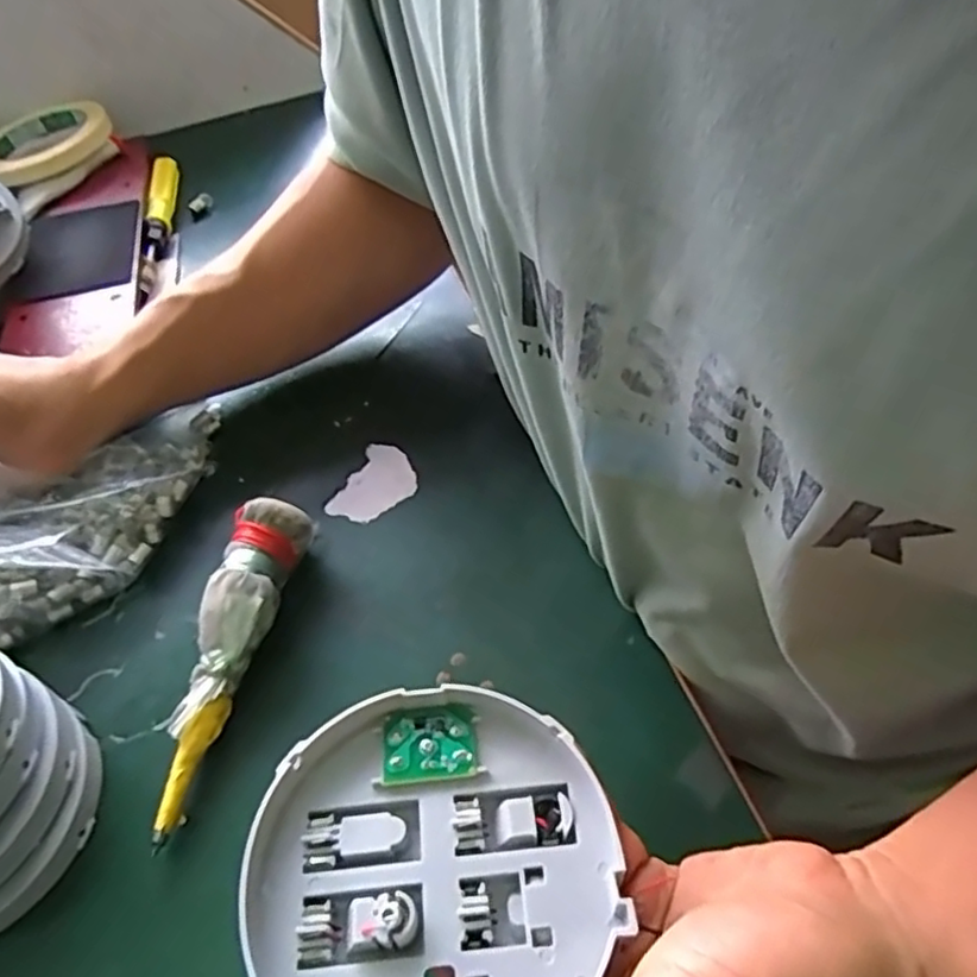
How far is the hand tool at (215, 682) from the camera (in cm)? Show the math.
Edges: (303, 511), (153, 844)
Real span across the line of sight ≈ 16.2 cm
Span in the image = √((303 − 153)² + (844 − 511)²) = 365 px
Focal length ≈ 760 px
Distance = focal length × real span / span in the image = 760 × 16.2 / 365 = 33.7 cm
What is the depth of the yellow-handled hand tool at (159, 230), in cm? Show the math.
Edges: (166, 154), (154, 297)
Real span across the line of sight ≈ 10.6 cm
Span in the image = √((166 − 154)² + (297 − 154)²) = 144 px
Distance = focal length × real span / span in the image = 760 × 10.6 / 144 = 55.9 cm
